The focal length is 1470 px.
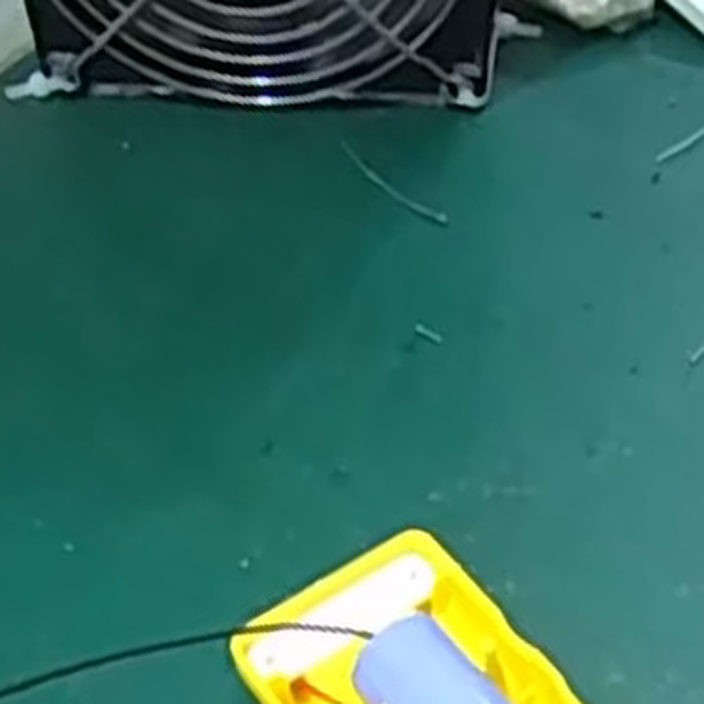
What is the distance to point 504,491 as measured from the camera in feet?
0.982

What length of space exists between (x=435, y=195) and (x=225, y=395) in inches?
3.15

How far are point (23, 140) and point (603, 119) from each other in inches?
5.94

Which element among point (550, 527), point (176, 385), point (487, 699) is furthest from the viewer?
point (176, 385)

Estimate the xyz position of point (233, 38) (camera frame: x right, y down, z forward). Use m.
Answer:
(-0.030, -0.080, 0.375)

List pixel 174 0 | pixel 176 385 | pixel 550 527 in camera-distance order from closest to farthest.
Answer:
pixel 550 527 < pixel 176 385 < pixel 174 0

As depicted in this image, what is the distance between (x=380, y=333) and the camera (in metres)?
0.332

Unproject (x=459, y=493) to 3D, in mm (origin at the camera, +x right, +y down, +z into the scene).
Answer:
(22, 29, 300)

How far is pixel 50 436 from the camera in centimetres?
31.5

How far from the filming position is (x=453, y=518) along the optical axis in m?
0.295

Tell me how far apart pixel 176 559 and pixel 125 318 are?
0.069 m

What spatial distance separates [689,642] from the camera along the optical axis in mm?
273

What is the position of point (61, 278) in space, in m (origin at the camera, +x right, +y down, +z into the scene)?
(-0.069, -0.018, 0.350)

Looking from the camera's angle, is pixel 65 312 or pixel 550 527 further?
pixel 65 312

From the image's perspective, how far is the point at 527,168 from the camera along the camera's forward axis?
36.9cm

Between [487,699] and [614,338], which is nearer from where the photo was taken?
[487,699]

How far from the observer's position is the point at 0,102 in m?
0.397

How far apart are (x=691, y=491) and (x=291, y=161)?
0.452 feet

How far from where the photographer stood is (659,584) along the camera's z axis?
0.282 metres

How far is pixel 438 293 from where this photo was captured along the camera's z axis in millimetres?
338

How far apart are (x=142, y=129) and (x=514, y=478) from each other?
0.147 meters

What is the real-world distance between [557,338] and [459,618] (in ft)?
0.283

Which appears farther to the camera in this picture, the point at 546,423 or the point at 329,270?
the point at 329,270
